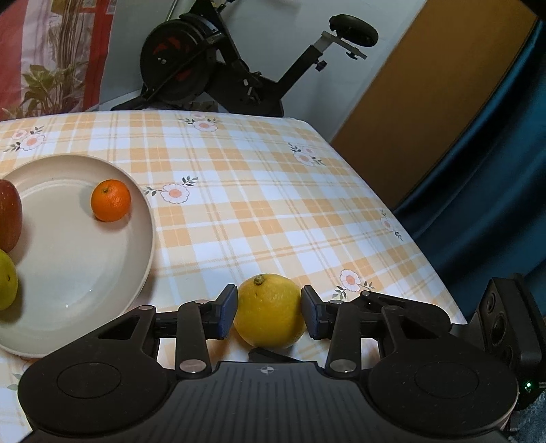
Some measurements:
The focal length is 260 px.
Operator: Check whether the plate at x=102, y=272 lies at a greater depth than the spot at pixel x=238, y=252.
Robot: no
Operator: From the camera's point of view, is the spot at pixel x=286, y=180 or the mandarin at x=111, y=200 farther away?
Robot: spot at pixel x=286, y=180
Operator: What's the distance to the spot at pixel x=252, y=273 from the camera position? (in metres) Round it. Number only.
Robot: 0.24
Operator: Which of the spot at pixel x=136, y=238 and the spot at pixel x=176, y=104 is at the front, depth-wise?
Robot: spot at pixel x=136, y=238
Operator: In this picture, how far from the camera is the spot at pixel x=445, y=240? (in metres) Round it. Number only.
Robot: 0.53
Operator: Report the depth value at the spot at pixel x=311, y=196. (in metres) Round it. Number only.
Robot: 0.36
Operator: how far is it the mandarin at x=111, y=200 to the spot at pixel x=136, y=238
(in metres) Round it. Number only.
Robot: 0.04
